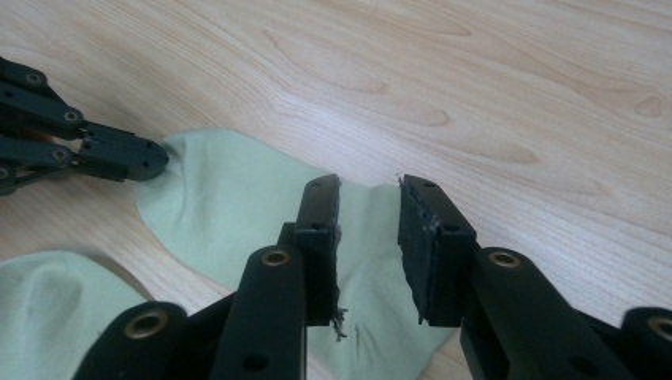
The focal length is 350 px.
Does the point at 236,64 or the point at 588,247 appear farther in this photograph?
the point at 236,64

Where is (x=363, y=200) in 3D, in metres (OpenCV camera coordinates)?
(0.015, 0.006, 0.186)

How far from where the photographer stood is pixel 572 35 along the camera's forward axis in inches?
8.28

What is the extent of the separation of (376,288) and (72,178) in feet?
0.65

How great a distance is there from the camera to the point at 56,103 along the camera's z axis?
0.537ft

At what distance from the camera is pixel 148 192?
0.20 metres

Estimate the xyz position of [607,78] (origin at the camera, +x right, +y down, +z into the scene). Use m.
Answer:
(0.157, -0.064, 0.197)

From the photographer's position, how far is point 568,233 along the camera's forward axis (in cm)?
16.8

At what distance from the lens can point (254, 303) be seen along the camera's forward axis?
0.198 feet

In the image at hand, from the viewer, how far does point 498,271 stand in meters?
0.07

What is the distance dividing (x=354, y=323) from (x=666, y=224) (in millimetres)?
158

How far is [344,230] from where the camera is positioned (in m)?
0.18

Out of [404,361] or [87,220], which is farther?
[87,220]

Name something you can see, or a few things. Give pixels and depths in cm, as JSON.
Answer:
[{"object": "sock", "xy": [230, 206], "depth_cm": 19.3}]

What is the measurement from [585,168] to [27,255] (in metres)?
0.31

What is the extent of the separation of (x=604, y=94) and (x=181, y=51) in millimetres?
268

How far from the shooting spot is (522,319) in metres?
0.06

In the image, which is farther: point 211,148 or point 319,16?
point 319,16
